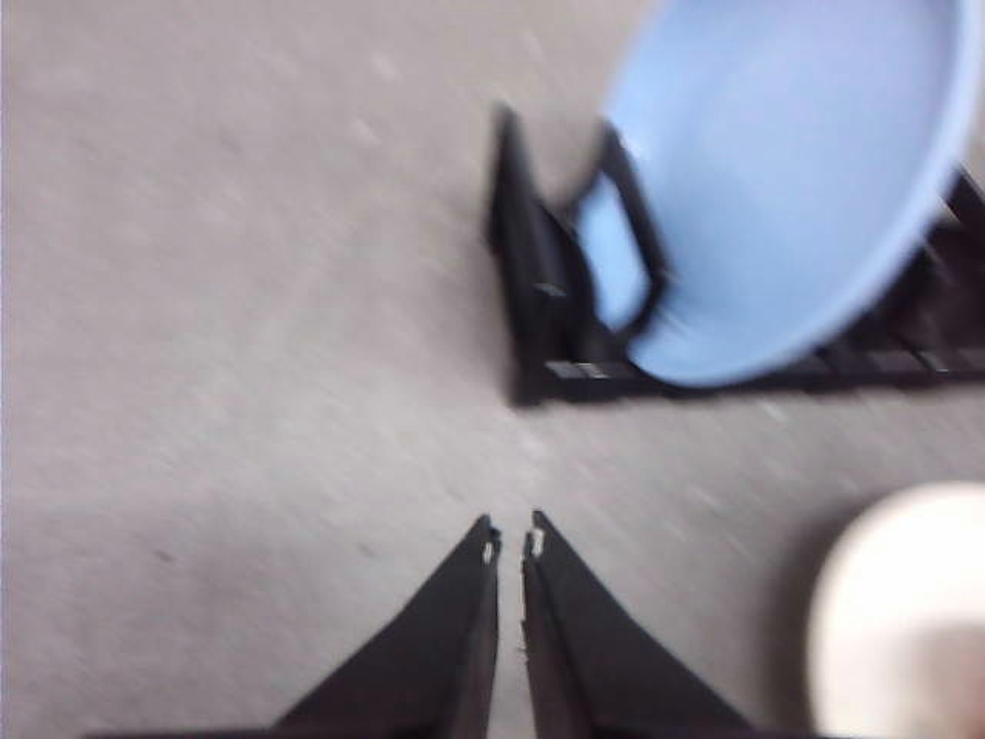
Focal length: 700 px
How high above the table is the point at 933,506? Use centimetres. roughly 2.3 centimeters
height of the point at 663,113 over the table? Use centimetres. roughly 7.3 centimeters
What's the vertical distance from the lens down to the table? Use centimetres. roughly 26.1 centimeters
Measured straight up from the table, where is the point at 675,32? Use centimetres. roughly 10.7 centimeters
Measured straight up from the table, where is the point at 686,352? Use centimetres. roughly 3.7 centimeters
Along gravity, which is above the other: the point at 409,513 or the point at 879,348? the point at 879,348
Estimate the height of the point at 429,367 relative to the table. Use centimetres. roughly 0.0 centimeters
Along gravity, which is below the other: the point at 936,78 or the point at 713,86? the point at 713,86
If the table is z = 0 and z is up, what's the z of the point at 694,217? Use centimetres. roughly 5.6 centimeters
